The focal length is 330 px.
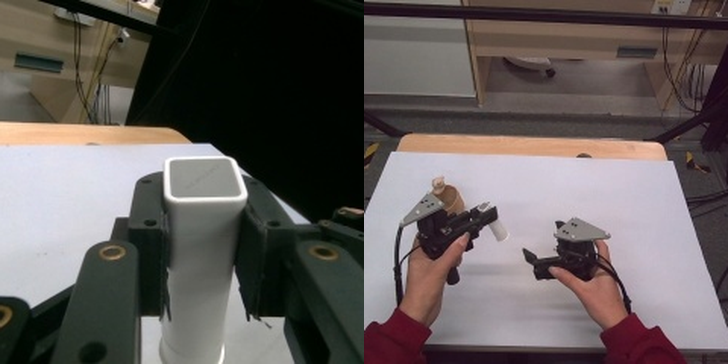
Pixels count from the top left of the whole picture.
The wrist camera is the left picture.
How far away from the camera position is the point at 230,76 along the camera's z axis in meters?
1.480

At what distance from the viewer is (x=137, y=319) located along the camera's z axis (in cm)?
5.4

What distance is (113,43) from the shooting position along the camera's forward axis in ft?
5.077

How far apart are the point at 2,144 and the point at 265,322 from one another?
1.227 ft

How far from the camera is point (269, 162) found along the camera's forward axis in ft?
4.488

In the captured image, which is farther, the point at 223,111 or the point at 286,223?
the point at 223,111

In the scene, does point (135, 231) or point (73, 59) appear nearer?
point (135, 231)

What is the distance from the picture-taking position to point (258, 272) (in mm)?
80

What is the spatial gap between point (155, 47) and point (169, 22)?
11.6 centimetres

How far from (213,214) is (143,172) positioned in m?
0.383

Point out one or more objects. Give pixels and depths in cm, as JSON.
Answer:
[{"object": "white square-section tube", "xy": [201, 228], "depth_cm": 9.1}]

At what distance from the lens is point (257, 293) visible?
8.2cm

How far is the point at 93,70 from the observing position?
1.575 m

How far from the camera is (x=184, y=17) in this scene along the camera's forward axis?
136.8 cm

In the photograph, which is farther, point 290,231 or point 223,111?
point 223,111

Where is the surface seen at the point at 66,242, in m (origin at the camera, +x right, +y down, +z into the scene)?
(-0.107, 0.055, 0.298)

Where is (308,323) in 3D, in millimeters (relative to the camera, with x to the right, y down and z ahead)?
(26, 29, 69)

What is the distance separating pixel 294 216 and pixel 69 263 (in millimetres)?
395
